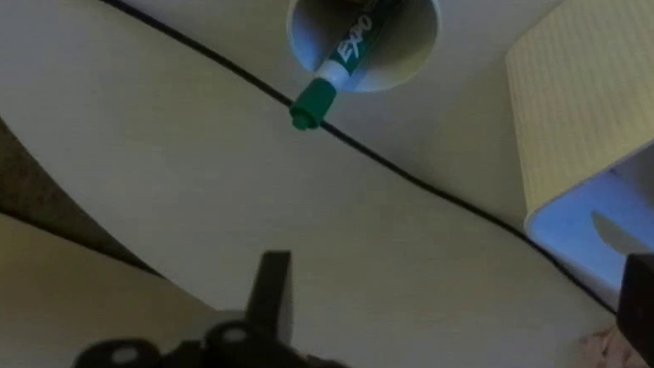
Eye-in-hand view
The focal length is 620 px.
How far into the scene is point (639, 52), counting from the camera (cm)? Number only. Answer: 32.9
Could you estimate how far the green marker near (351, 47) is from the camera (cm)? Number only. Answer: 34.6
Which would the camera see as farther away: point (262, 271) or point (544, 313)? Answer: point (544, 313)
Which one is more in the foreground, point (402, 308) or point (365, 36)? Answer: point (365, 36)
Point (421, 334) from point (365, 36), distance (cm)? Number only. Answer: 53.3
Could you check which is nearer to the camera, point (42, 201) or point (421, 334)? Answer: point (421, 334)
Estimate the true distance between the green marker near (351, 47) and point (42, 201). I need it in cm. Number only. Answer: 166.2
